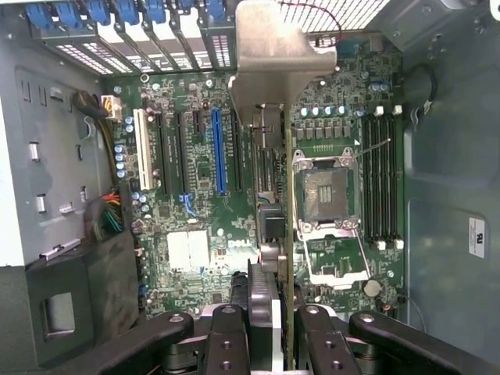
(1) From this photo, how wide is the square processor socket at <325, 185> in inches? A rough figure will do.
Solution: 2 inches
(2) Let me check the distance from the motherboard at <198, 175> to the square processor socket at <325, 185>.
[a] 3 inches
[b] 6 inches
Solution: b
